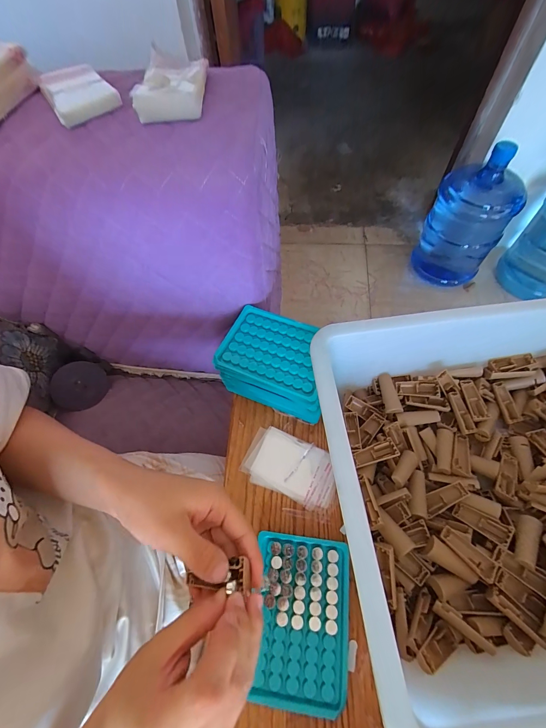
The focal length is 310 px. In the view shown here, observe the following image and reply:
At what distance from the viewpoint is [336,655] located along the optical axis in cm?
29.0

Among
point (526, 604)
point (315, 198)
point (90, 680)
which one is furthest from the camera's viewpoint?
point (315, 198)

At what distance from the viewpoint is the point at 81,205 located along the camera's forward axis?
1.096 feet

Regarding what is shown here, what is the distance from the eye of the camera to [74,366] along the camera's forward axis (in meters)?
0.502

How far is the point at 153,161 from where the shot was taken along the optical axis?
305 millimetres

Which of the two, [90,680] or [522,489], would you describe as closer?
[90,680]

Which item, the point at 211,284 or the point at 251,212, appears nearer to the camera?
the point at 251,212

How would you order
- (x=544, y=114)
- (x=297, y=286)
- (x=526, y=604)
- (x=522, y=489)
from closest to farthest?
(x=526, y=604), (x=522, y=489), (x=544, y=114), (x=297, y=286)

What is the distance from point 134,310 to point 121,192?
15.9 cm

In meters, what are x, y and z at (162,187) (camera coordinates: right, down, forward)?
(-0.109, -0.174, 0.308)

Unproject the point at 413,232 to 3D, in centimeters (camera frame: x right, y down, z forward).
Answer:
(55.4, -51.9, 123.4)

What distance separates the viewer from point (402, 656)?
27.0 cm

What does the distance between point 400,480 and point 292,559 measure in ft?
0.454

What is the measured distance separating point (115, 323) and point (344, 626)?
0.468 metres

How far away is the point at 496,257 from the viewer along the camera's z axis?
113.8 cm

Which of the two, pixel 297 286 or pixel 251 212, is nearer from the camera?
pixel 251 212

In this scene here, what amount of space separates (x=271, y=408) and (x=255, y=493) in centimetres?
10.7

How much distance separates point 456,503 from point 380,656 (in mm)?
179

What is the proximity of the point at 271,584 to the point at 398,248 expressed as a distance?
122.5 cm

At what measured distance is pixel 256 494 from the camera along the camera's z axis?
1.221ft

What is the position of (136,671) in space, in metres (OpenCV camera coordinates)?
(-0.083, 0.188, 0.191)

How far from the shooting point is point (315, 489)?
1.208 feet

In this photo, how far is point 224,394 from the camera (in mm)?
542
